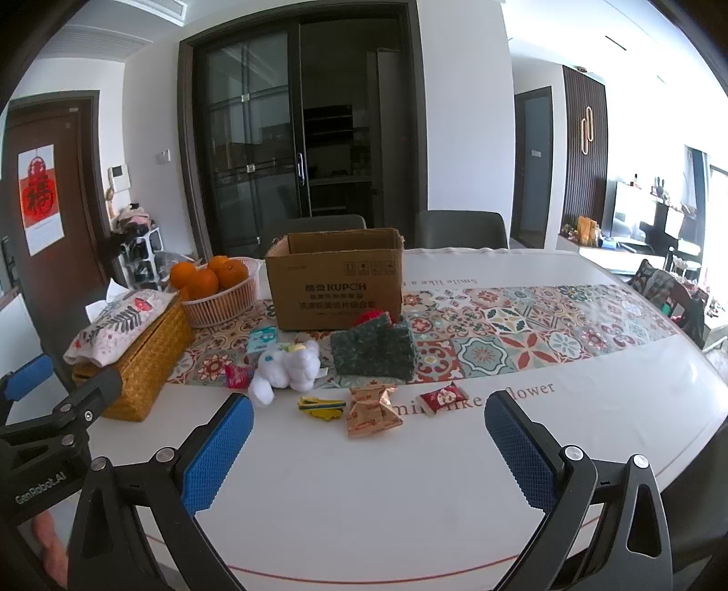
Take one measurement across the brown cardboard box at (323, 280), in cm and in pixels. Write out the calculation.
Real size ≈ 22.7 cm
Endpoints: (269, 284), (401, 276)
Apparent size = √((401 − 269)² + (284 − 276)²) = 132 px
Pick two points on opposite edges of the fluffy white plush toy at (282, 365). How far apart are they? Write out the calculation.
Real size ≈ 6.4 cm
Endpoints: (275, 344), (290, 387)
Apparent size = √((290 − 275)² + (387 − 344)²) = 46 px
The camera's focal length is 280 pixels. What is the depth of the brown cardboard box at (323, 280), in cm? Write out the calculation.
Distance = focal length × real size ÷ apparent size = 280 × 22.7 ÷ 132 = 48.2 cm
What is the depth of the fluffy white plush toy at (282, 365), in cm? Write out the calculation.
Distance = focal length × real size ÷ apparent size = 280 × 6.4 ÷ 46 = 39.0 cm
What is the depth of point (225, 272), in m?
0.54
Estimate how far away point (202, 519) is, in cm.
21.0
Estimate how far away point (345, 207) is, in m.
3.22
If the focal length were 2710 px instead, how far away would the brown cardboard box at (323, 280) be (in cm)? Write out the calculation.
Distance = focal length × real size ÷ apparent size = 2710 × 22.7 ÷ 132 = 466.0 cm
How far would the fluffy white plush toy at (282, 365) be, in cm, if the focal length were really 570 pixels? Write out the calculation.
Distance = focal length × real size ÷ apparent size = 570 × 6.4 ÷ 46 = 79.3 cm
